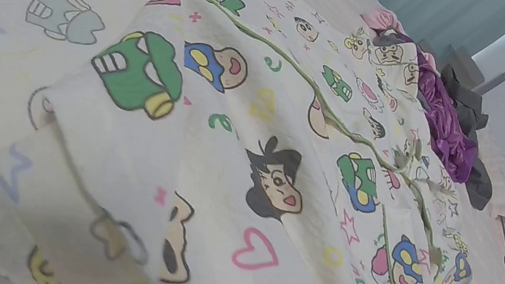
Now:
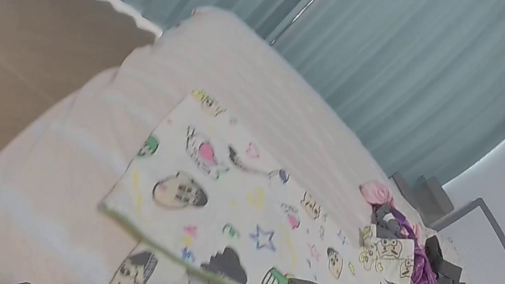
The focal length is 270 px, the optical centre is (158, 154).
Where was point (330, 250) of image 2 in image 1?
[299, 19]
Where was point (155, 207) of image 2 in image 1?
out of view
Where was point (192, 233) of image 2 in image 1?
out of view
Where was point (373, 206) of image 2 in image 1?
[377, 31]
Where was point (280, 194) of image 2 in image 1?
out of view
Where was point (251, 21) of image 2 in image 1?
out of view
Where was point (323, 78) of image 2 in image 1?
out of view
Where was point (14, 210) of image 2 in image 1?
out of view
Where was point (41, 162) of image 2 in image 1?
out of view
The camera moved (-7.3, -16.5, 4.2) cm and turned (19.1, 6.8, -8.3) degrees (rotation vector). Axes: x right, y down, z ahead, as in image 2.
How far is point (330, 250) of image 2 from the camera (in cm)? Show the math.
In image 1: (299, 19)
Lens distortion: too large to triangulate
Depth ≈ 30.8 cm
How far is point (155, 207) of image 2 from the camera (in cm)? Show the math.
In image 1: out of view, so can't triangulate
Depth ≈ 18.9 cm
